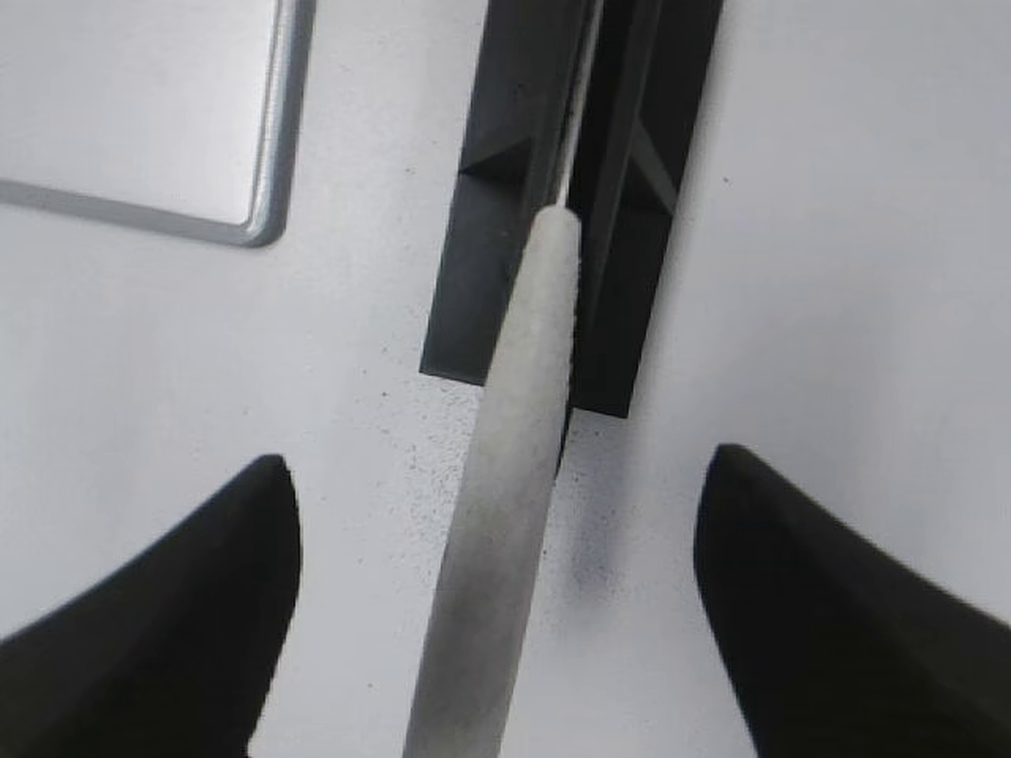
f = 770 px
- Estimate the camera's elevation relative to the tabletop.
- ~285 millimeters
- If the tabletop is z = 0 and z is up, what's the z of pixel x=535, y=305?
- ~140 millimeters
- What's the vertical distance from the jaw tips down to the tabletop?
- ~168 millimeters
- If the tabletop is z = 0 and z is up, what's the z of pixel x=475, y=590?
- ~147 millimeters
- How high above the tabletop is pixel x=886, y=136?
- ~0 millimeters
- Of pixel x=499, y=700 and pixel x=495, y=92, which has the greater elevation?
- pixel x=499, y=700
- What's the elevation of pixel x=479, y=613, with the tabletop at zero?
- ~148 millimeters
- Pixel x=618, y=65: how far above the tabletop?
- ~128 millimeters
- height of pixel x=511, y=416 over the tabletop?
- ~143 millimeters
